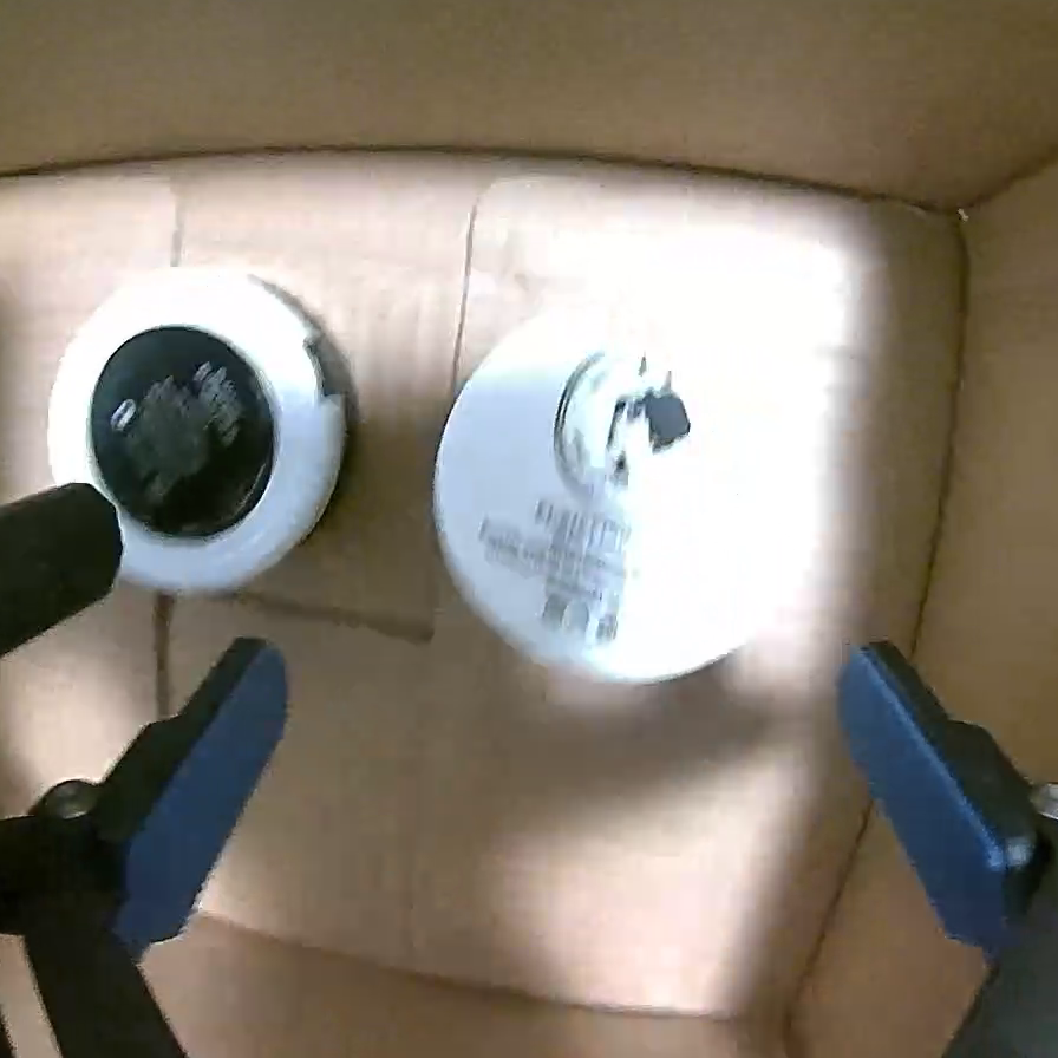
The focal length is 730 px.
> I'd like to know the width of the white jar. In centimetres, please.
5.2cm.
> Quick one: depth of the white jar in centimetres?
12.4cm.
